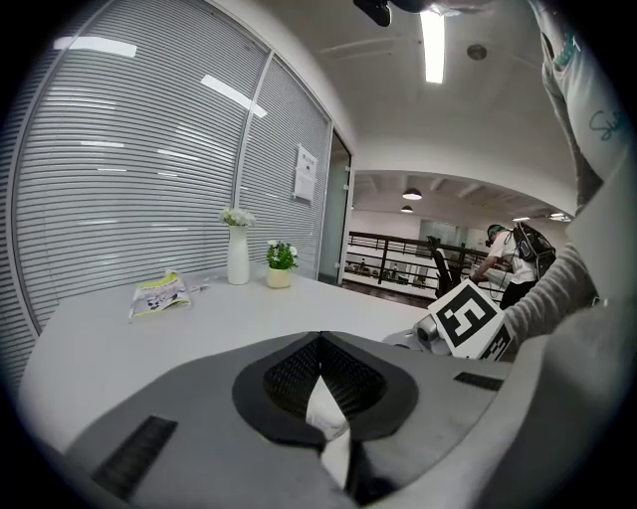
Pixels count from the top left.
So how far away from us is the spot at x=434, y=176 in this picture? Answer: Approximately 197.5 centimeters.
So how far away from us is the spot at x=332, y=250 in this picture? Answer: Approximately 268.2 centimeters.
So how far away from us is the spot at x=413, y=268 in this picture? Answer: Approximately 315.9 centimeters.
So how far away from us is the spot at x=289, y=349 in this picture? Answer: Approximately 7.8 centimeters.
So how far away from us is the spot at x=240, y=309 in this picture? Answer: Approximately 40.5 centimeters.
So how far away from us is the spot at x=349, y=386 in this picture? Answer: Approximately 6.9 centimeters.
